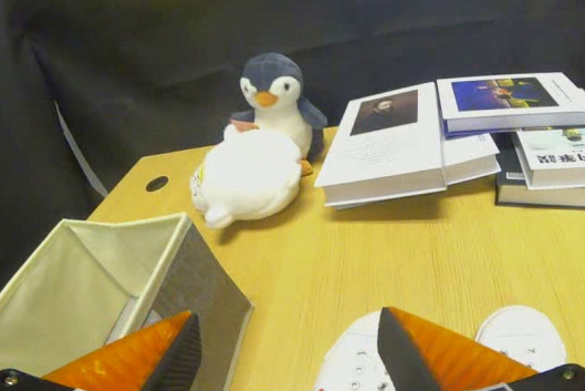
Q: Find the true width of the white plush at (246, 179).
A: 0.173 m.
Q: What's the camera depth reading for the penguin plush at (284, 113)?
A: 0.591 m.
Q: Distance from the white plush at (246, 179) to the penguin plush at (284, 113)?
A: 0.161 m.
